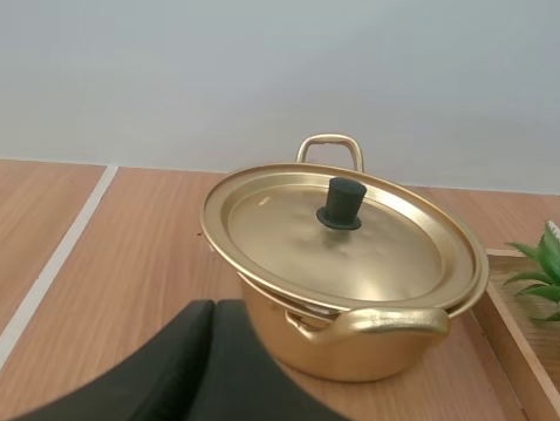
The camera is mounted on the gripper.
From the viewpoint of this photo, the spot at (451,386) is 28cm away.
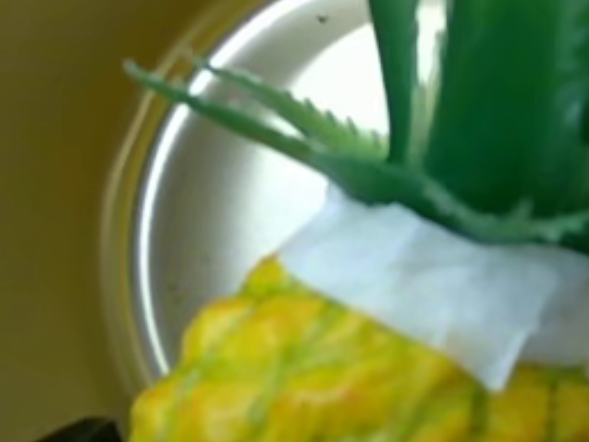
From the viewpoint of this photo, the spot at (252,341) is 9cm away.
